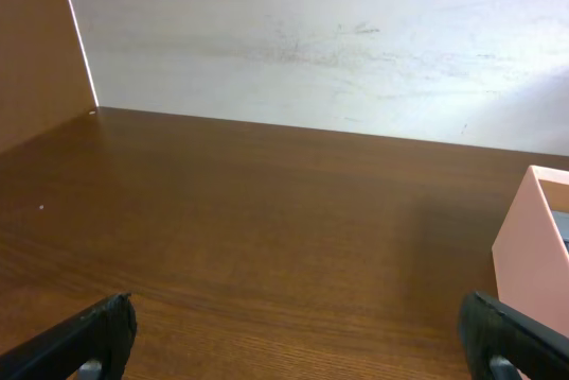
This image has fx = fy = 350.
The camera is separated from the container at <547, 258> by two hundred forty-two millimetres.
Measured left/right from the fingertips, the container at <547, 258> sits one hundred seventy-six millimetres right.
